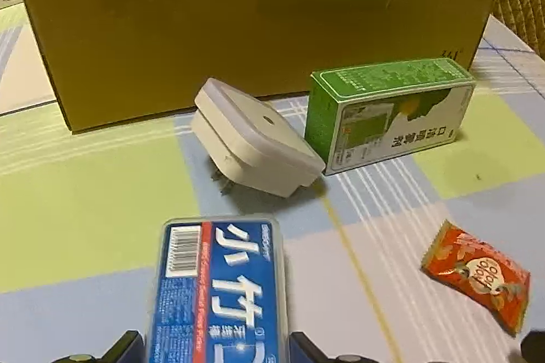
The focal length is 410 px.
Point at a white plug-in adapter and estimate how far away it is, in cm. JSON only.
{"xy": [255, 139], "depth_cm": 18.4}
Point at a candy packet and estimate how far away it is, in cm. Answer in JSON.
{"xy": [478, 282], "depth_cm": 18.2}
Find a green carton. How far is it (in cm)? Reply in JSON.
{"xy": [387, 111], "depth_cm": 21.4}
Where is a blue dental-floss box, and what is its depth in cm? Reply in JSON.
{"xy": [217, 309], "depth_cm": 14.8}
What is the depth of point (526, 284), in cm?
17.7
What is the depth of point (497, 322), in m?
0.18
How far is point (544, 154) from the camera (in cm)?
25.5
